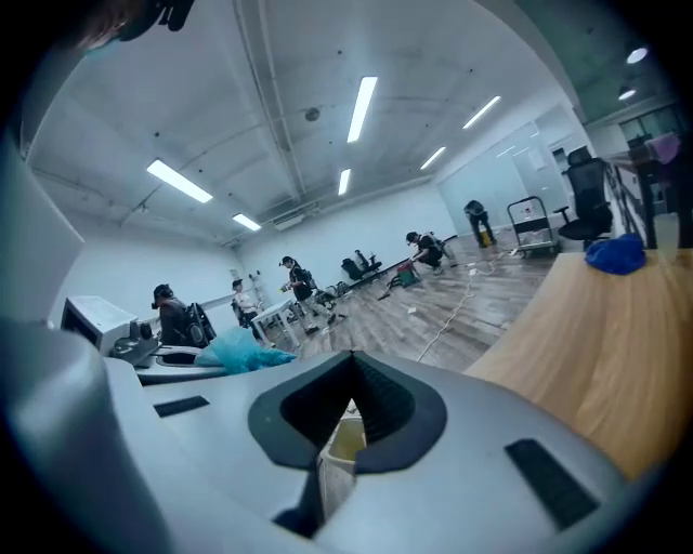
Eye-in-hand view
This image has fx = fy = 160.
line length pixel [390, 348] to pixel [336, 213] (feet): 16.4
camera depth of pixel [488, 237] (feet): 10.3
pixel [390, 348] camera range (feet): 5.2
